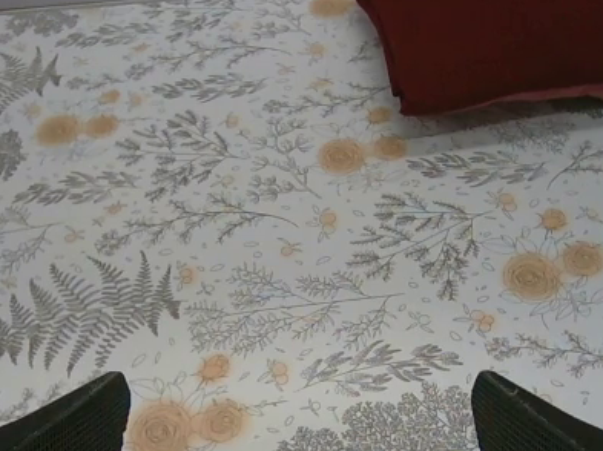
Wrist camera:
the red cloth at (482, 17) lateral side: Right
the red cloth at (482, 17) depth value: 46.0 cm
